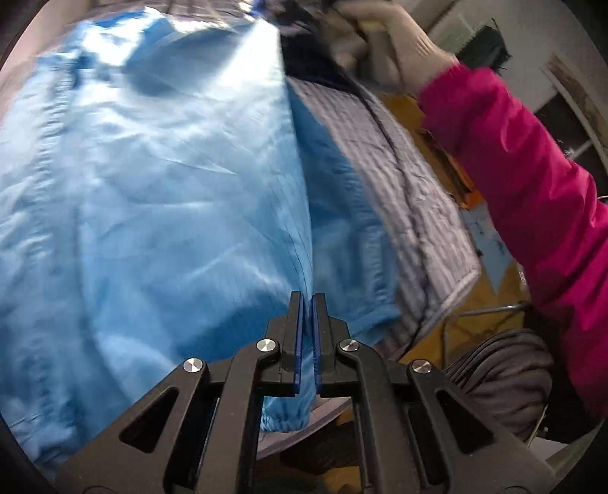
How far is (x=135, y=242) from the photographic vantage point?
0.145m

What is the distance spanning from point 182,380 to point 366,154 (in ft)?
1.261

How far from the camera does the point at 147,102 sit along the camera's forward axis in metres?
0.194

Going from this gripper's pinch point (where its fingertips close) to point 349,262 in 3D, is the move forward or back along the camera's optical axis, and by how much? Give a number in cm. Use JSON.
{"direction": "forward", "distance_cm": 9.7}

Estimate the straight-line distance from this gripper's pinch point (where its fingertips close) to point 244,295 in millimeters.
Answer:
43

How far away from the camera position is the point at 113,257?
13.2 cm

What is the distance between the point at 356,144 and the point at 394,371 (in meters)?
0.358

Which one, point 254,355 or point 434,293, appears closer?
point 254,355

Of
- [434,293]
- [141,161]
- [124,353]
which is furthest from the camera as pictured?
[434,293]

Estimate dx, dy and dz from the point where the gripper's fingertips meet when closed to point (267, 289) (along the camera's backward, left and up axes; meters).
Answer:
(-0.019, 0.024, 0.004)

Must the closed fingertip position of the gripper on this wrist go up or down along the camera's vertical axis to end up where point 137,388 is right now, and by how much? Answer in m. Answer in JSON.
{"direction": "down", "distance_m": 0.058}

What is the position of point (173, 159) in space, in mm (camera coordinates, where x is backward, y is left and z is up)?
(-184, 123, 78)

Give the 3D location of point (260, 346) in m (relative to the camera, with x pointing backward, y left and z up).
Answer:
(-0.082, 0.017, -0.039)

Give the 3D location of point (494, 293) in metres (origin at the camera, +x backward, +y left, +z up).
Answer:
(-1.383, -1.514, -0.408)

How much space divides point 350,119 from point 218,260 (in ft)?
1.207

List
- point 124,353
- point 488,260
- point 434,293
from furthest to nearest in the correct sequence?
point 488,260, point 434,293, point 124,353

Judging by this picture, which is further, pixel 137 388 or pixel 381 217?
pixel 381 217

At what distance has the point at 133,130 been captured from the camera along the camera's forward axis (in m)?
0.175

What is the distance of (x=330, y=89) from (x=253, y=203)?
0.393 m

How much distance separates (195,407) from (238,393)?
0.016 meters

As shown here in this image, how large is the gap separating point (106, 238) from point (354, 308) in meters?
0.225

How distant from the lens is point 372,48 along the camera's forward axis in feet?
1.129

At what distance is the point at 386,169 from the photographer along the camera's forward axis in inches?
14.50

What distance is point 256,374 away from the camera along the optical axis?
0.068 m

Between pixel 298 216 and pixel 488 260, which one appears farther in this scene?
pixel 488 260

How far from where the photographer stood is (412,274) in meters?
0.291

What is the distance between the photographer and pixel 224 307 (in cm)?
14.2
